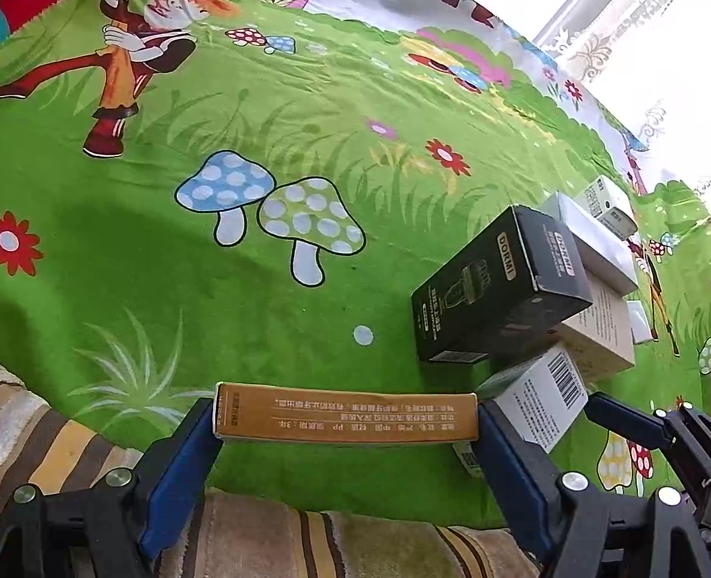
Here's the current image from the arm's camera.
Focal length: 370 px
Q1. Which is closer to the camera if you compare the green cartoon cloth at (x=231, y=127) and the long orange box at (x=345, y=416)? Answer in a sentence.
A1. Comparing the green cartoon cloth at (x=231, y=127) and the long orange box at (x=345, y=416), the smaller distance from the camera belongs to the long orange box.

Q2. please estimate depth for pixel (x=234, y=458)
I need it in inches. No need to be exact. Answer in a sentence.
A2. The depth of pixel (x=234, y=458) is 5 inches.

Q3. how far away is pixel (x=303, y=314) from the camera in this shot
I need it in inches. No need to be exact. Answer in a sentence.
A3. Pixel (x=303, y=314) sits 7 inches from the camera.

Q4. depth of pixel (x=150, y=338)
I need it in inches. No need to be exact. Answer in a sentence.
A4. The camera is separated from pixel (x=150, y=338) by 5 inches.

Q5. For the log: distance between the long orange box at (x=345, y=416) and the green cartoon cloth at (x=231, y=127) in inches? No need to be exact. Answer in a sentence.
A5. The long orange box at (x=345, y=416) and the green cartoon cloth at (x=231, y=127) sit about 7 inches from each other.

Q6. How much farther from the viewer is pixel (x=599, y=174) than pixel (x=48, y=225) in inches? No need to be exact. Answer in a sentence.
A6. The difference in camera distance, pixel (x=599, y=174) minus pixel (x=48, y=225), is 12 inches.

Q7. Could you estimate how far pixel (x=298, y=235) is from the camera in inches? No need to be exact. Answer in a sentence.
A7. The depth at pixel (x=298, y=235) is 7 inches.

